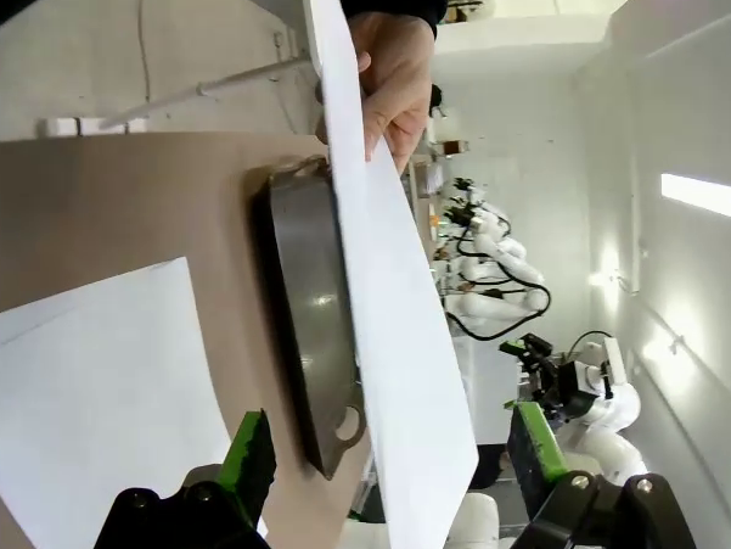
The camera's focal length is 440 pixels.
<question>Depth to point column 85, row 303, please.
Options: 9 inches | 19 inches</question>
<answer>9 inches</answer>
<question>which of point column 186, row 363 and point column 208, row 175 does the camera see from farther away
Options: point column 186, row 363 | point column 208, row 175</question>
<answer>point column 208, row 175</answer>
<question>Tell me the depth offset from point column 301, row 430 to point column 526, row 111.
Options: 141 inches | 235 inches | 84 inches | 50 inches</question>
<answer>141 inches</answer>
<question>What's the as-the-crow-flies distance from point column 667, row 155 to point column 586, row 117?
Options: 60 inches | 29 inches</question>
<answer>60 inches</answer>
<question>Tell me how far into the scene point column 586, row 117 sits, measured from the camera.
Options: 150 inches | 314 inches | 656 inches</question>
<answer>150 inches</answer>
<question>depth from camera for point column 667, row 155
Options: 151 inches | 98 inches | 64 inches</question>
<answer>98 inches</answer>
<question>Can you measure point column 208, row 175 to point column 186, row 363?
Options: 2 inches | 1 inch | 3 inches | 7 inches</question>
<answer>7 inches</answer>
